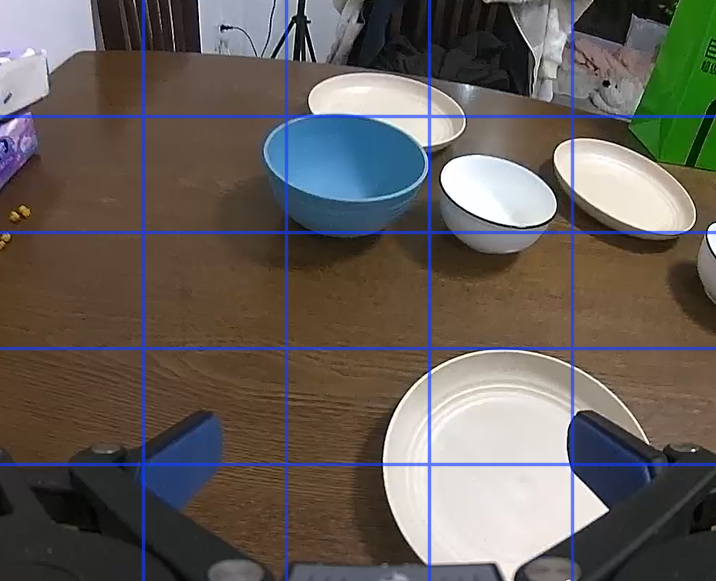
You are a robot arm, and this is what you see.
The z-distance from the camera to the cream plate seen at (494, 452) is 35.6 cm.
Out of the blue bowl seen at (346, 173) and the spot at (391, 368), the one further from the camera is the blue bowl seen at (346, 173).
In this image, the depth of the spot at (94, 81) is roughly 69.5 cm.
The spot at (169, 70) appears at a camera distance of 73.1 cm.
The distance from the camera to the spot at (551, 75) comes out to 141.8 cm.
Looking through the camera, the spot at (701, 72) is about 61.7 cm away.
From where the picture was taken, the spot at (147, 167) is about 55.5 cm away.
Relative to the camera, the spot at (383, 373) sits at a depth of 40.3 cm.
